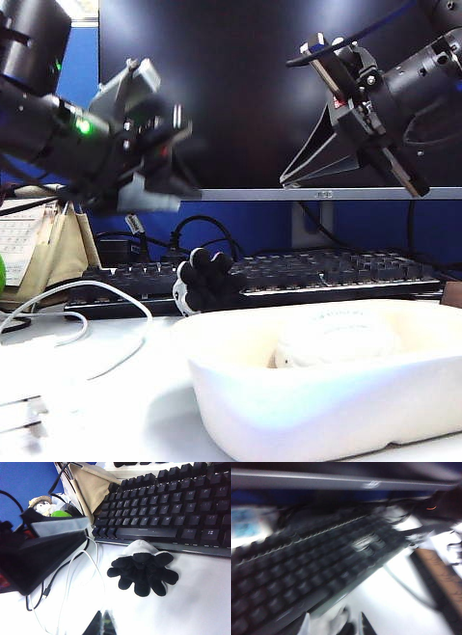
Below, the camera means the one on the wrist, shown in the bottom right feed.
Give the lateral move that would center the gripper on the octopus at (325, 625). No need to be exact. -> The lateral move that lines the hand up with the octopus at (325, 625) is 2 cm to the left.
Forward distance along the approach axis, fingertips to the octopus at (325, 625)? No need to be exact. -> The fingertips would draw even with the octopus at (325, 625) after a forward move of 8 cm.
